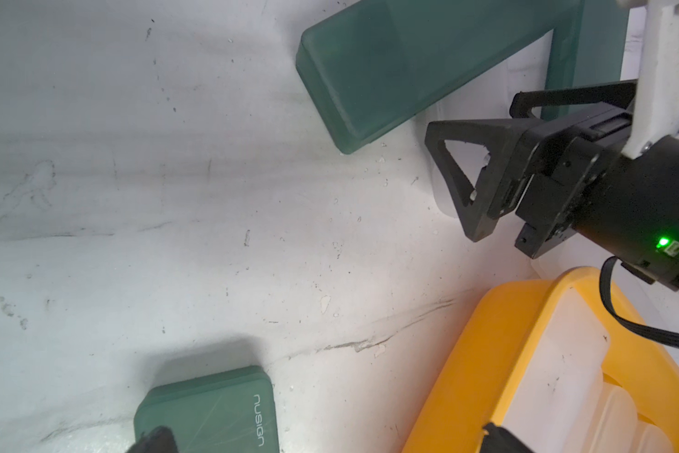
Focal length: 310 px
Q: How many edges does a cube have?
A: Twelve edges
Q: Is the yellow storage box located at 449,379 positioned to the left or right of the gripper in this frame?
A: right
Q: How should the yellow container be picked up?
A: Grip it firmly by its raised rim and keep it level so that anything inside doesn't spill.
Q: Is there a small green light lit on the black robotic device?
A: Yes, a small green light is glowing on it.
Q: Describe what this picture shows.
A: A black robotic gripper reaches over a scuffed white surface that holds green plastic objects and a yellow container with a pale inside.
